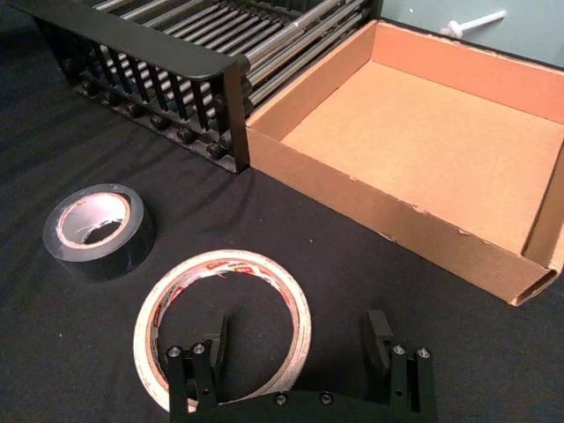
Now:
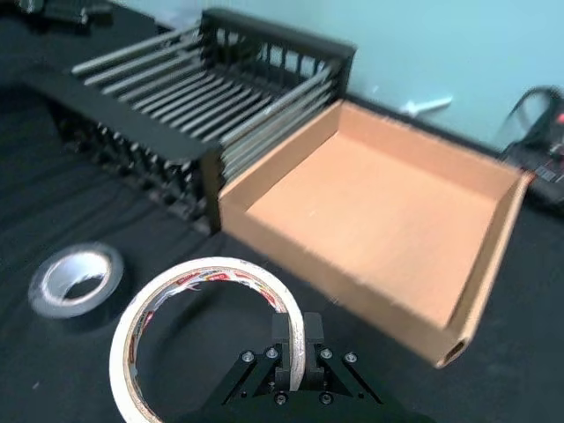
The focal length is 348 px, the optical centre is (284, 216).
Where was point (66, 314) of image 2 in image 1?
[85, 257]
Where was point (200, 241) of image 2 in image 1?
[226, 181]
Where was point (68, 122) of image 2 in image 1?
[72, 61]
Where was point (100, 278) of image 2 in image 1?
[120, 220]
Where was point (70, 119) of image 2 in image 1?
[75, 57]
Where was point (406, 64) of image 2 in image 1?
out of view
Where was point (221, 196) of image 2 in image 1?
[249, 125]
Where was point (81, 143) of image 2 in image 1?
[89, 84]
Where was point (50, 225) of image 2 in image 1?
[63, 171]
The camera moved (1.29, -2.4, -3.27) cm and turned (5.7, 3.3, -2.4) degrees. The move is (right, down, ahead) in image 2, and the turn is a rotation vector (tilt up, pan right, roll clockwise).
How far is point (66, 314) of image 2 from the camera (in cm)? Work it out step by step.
Match in image 1: (85, 257)
Lens distortion: small
Corrected for the turn = (85, 257) rotated by (-5.7, -3.3, 2.4) degrees = (52, 285)
Parallax in y = 285 - 314 = -29 px
Pixels from centre = 285 - 216 = 69 px
Depth = (focal length * move down - pixels from centre * move ahead) / parallax = (348 * (-2.4) - 69 * (-3.27)) / (-29) = (-835.2 - (-225.63)) / (-29) = -609.57 / (-29) = 21.0 cm
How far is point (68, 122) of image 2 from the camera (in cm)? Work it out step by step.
Match in image 1: (72, 61)
Lens distortion: small
Corrected for the turn = (72, 61) rotated by (-5.7, -3.3, 2.4) degrees = (59, 87)
Parallax in y = 87 - 122 = -35 px
Pixels from centre = 87 - 216 = -129 px
Depth = (focal length * move down - pixels from centre * move ahead) / parallax = (348 * (-2.4) - (-129) * (-3.27)) / (-35) = (-835.2 - 421.83) / (-35) = -1257.03 / (-35) = 35.9 cm
